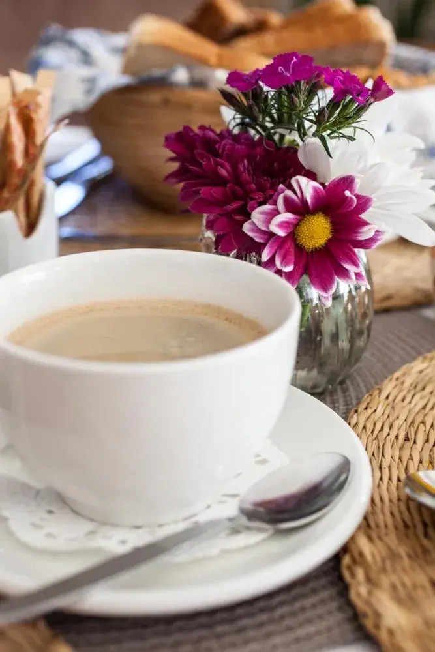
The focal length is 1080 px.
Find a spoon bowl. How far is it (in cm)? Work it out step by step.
Location: (297, 491)
Edge pixels: (244, 516), (349, 467)
Apparent size = √((349 − 244)² + (516 − 467)²) = 116 px
Physical size ≈ 4.9 cm
Depth = focal length × physical size / apparent size = 1080 × 4.9 / 116 = 45.6 cm
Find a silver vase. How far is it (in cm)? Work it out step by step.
Location: (327, 327)
Edge pixels: (203, 224), (354, 366)
Apparent size = √((354 − 203)² + (366 − 224)²) = 207 px
Physical size ≈ 10.4 cm
Depth = focal length × physical size / apparent size = 1080 × 10.4 / 207 = 54.3 cm
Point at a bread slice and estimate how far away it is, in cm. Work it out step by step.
Location: (330, 42)
Edge pixels: (231, 44), (394, 36)
Apparent size = √((394 − 231)² + (44 − 36)²) = 163 px
Physical size ≈ 11.8 cm
Depth = focal length × physical size / apparent size = 1080 × 11.8 / 163 = 78.2 cm
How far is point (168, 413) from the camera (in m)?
0.431
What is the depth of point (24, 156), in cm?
58.1
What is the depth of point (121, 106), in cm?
71.2
